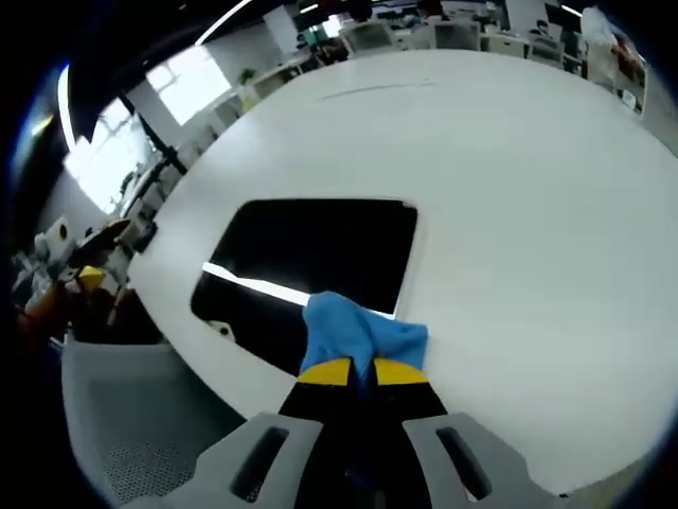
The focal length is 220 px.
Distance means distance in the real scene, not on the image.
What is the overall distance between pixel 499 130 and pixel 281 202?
291mm

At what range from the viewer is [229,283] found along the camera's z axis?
0.204 m

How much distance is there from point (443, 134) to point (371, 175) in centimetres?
11.4

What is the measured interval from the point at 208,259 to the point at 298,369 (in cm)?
19.8

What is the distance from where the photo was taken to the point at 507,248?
5.44 inches

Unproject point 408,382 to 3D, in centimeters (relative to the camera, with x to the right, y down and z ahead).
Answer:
(2.4, 5.1, 8.1)

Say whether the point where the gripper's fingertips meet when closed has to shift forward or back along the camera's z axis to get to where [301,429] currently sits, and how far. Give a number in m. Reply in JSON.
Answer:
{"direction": "back", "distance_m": 0.077}

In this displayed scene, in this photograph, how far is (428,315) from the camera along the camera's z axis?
136mm

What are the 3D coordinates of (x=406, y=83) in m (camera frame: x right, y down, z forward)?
(0.123, -0.380, 0.363)

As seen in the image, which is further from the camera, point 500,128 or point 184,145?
point 184,145

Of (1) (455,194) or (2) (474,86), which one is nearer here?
(1) (455,194)

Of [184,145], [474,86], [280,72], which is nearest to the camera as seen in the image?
[474,86]

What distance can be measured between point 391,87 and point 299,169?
0.301 m

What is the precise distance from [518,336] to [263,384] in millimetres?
186

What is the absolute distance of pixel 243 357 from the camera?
0.161 m

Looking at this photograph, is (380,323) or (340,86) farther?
(340,86)

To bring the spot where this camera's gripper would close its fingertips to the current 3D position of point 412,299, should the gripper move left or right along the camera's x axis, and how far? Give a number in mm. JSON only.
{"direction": "right", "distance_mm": 31}

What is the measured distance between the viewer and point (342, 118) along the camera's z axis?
33.0 cm

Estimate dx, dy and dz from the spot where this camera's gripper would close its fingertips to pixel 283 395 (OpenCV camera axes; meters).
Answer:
(-0.059, 0.044, 0.009)

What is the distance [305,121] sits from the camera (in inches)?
14.82

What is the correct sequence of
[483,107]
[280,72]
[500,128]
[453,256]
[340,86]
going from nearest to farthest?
[453,256] < [500,128] < [483,107] < [340,86] < [280,72]

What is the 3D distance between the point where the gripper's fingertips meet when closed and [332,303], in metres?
0.036

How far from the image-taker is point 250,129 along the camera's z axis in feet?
1.643

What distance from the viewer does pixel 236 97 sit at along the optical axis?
2.941 meters

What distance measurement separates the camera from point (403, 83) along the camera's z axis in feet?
1.204

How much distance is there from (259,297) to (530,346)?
8.37 inches

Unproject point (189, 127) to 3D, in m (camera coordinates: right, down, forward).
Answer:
(-2.714, -2.223, 2.567)
